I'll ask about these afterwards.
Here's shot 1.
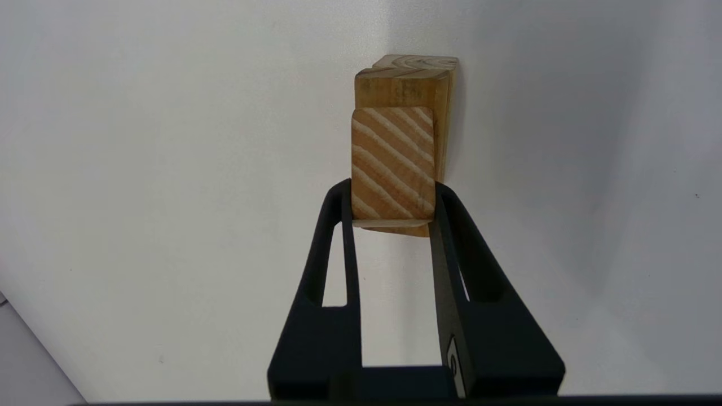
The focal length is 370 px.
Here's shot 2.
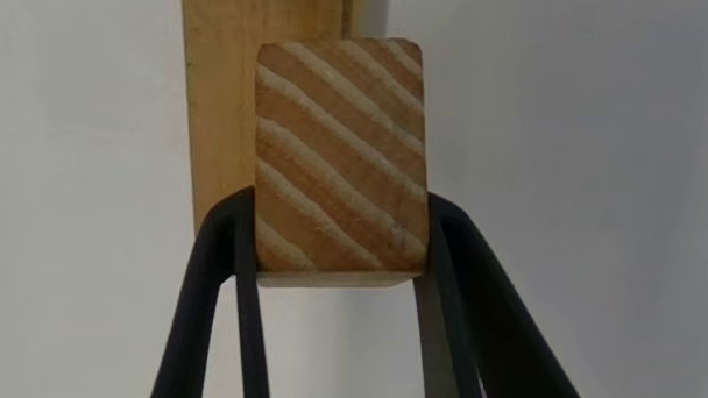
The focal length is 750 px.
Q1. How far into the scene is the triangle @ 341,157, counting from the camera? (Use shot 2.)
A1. 10.9 centimetres.

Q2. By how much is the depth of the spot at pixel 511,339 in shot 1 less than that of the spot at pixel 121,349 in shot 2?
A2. 15.7 centimetres.

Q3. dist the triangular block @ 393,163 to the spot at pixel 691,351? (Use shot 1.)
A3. 20.3 centimetres.

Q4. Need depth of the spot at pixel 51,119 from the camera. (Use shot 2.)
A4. 19.9 centimetres.

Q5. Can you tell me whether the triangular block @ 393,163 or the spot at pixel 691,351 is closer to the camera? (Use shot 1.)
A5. The triangular block @ 393,163.

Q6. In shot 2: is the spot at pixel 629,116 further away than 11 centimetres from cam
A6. Yes.

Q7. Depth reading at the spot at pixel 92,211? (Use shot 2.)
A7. 20.9 centimetres.

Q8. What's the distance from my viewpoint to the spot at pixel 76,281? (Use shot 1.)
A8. 29.5 centimetres.

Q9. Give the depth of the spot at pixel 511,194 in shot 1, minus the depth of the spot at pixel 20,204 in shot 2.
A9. -4.1 centimetres.

